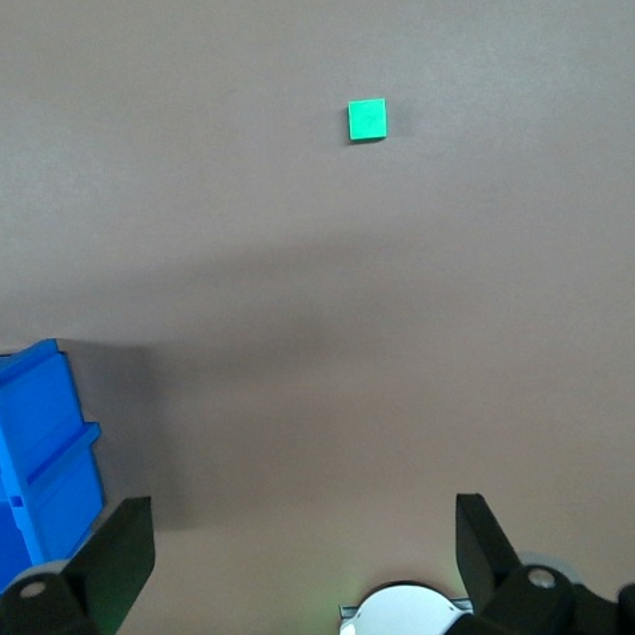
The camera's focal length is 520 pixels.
the green cube width (inches): 1.4
the green cube camera range (inches): 19.6
